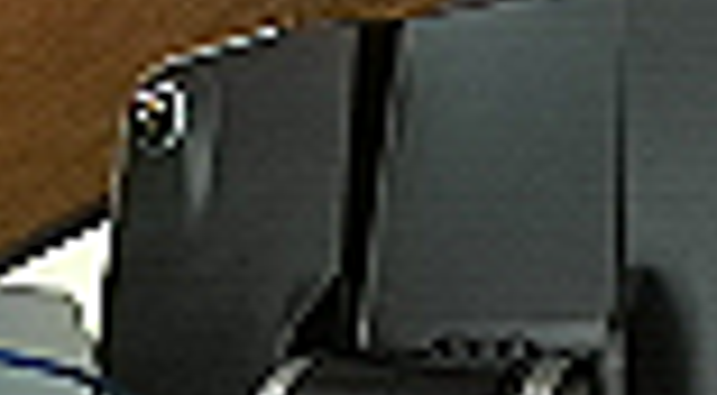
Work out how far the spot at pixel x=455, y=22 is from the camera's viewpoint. Depth: 567 mm.
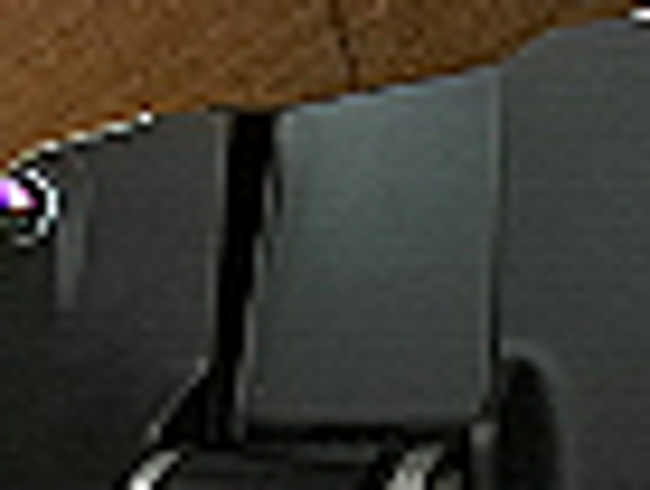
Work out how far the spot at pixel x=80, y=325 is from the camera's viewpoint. Depth: 609 mm.
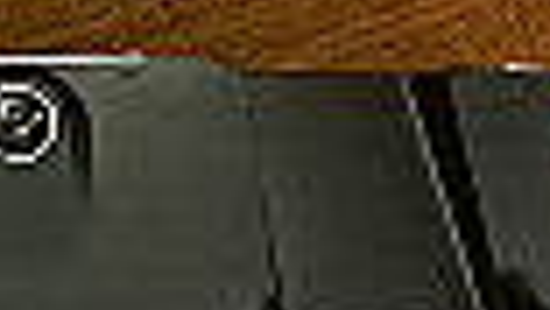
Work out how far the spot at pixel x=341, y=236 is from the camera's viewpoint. Depth: 516 mm.
